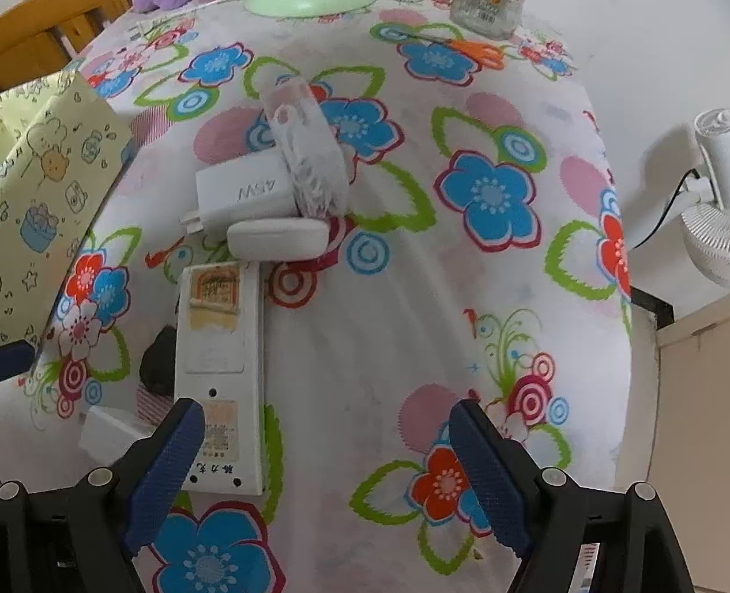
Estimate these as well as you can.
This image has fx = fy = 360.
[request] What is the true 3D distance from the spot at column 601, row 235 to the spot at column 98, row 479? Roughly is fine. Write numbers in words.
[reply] thirty-two centimetres
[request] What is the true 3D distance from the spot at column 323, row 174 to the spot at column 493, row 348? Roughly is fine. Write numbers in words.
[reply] thirteen centimetres
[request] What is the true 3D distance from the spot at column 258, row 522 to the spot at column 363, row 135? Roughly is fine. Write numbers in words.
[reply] twenty-six centimetres
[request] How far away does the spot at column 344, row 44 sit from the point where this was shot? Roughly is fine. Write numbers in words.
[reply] twenty-nine centimetres
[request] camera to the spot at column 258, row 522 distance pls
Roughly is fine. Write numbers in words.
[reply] fifteen centimetres
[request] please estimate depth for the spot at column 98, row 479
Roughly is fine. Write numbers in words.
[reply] six centimetres
